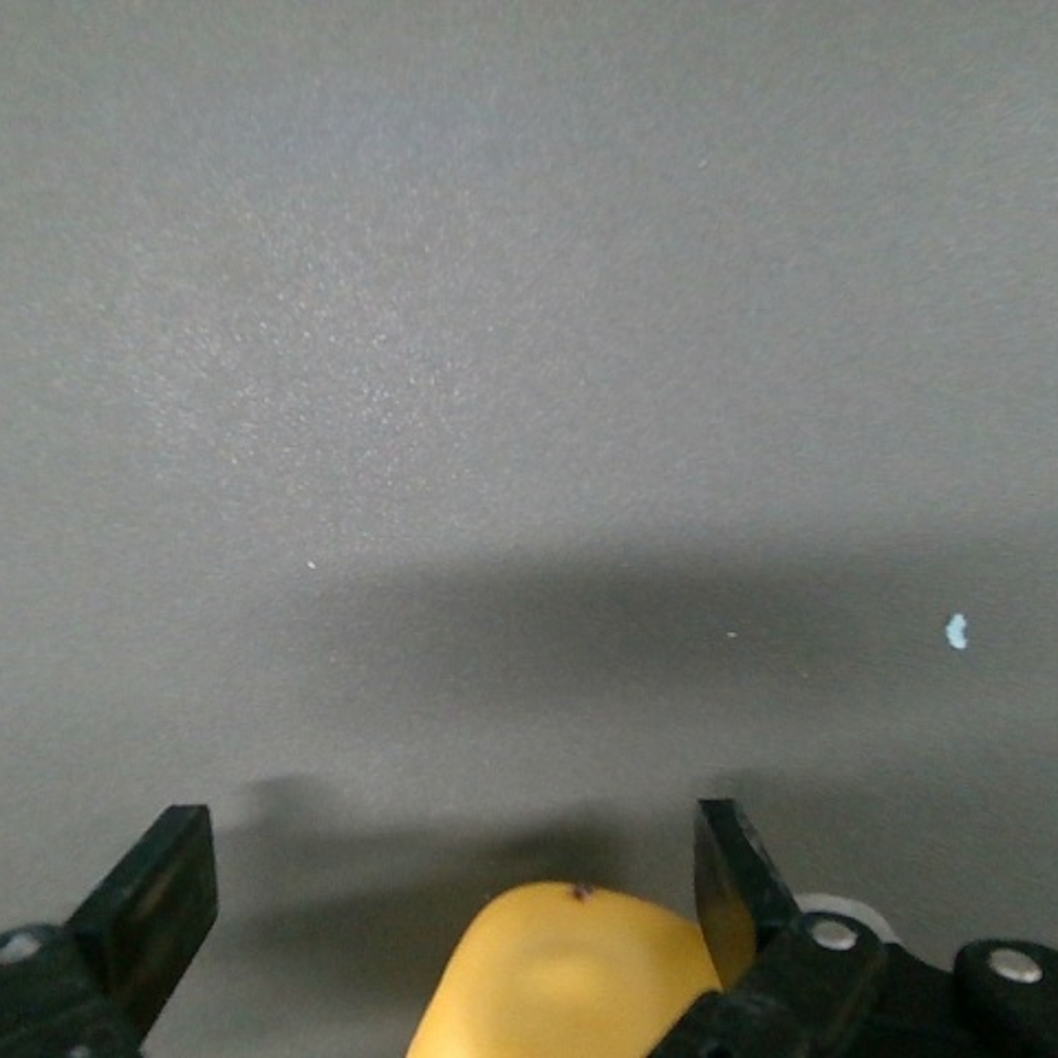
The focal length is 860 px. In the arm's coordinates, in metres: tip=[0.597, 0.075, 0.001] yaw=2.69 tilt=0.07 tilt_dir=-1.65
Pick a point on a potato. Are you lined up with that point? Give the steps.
Potato: pixel (569, 970)
Spot straight below the gripper: (461, 845)
Offset right in the picture ≈ 0.020 m
Offset up in the picture ≈ -0.005 m
Picture right, in the arm's axes = (cos(yaw), sin(yaw)) = (cos(2.69), sin(2.69)) = (-0.900, 0.436)
Picture up, in the arm's axes = (-sin(yaw), cos(yaw)) = (-0.436, -0.900)
Move = offset right * picture right + offset up * picture up = 0.020 * (-0.900, 0.436) + (-0.005) * (-0.436, -0.900) = (-0.016, 0.013) m
Target = tip + move = (0.597, 0.075) + (-0.016, 0.013) = (0.581, 0.088) m
Distance to move = sqrt((-0.016)^2 + 0.013^2) = 0.021 m
Lined up (within 0.02 m)? 0.021 >= 0.02, so no
